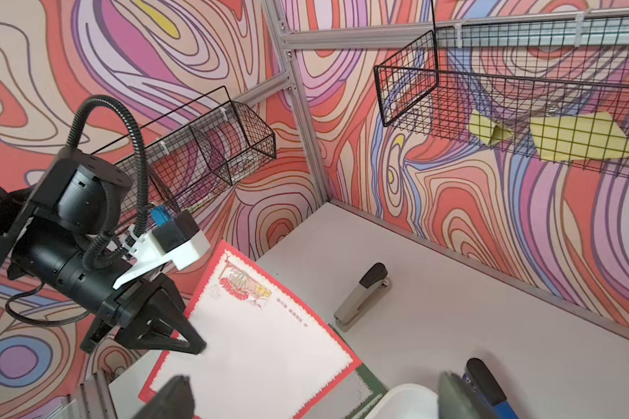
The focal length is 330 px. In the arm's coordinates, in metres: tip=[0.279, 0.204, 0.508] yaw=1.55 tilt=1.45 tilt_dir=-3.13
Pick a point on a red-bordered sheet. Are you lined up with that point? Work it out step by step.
Red-bordered sheet: pixel (275, 359)
Going straight down, the gripper lands: below the image
Gap right in the image: about -0.104 m
Gap up in the image: about 0.170 m
Image right, in the arm's axes = (cos(yaw), sin(yaw)) = (cos(1.55), sin(1.55)) = (0.021, 1.000)
Image up, in the arm's axes = (-sin(yaw), cos(yaw)) = (-1.000, 0.021)
Move = gap right * image right + gap up * image up = -0.104 * (0.021, 1.000) + 0.170 * (-1.000, 0.021) = (-0.172, -0.100) m
Goal = tip + move = (0.279, 0.204) + (-0.172, -0.100) = (0.107, 0.104) m
Length of the move = sqrt((-0.172)^2 + (-0.100)^2) = 0.199 m
Lined up (within 0.02 m)? 0.199 >= 0.02, so no
